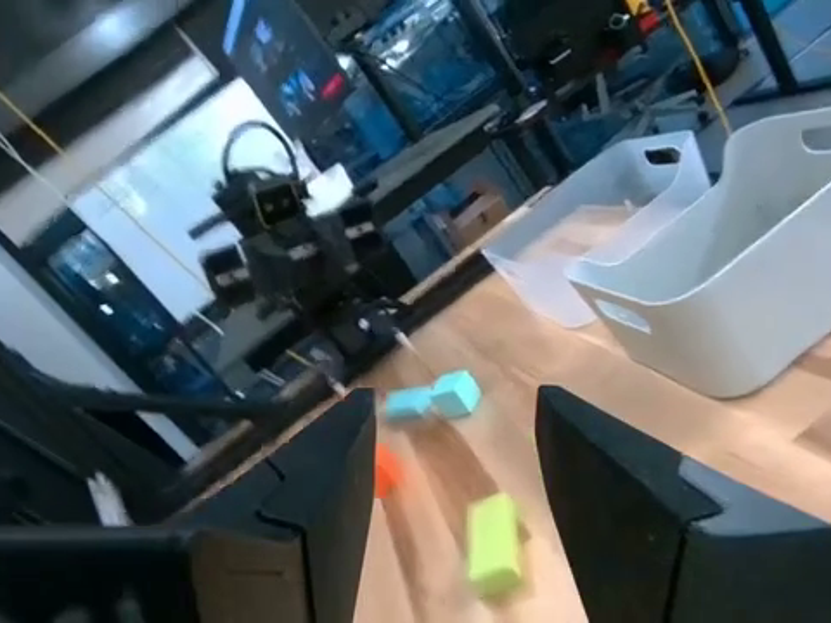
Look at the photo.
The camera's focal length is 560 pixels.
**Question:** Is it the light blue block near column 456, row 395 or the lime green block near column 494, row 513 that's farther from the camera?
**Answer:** The light blue block, by depth.

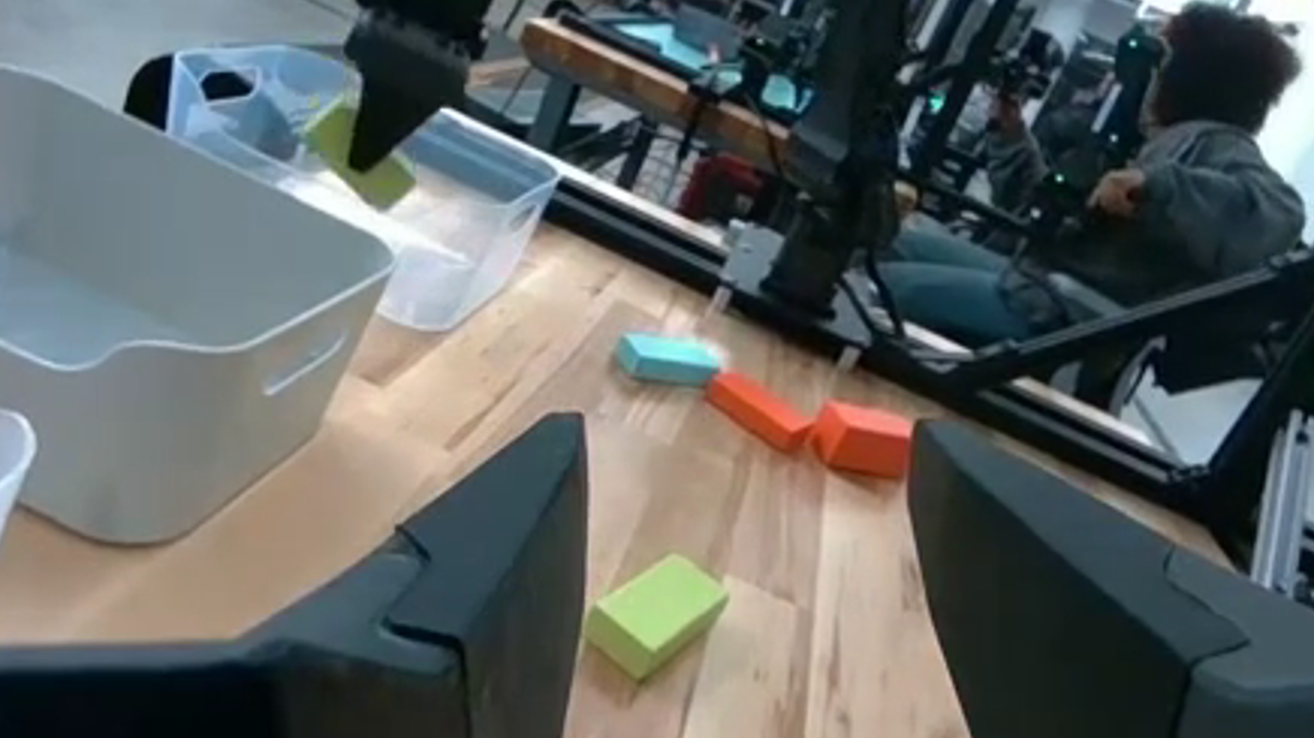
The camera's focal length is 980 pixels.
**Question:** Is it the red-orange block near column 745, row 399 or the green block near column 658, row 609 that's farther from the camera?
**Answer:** The red-orange block, by depth.

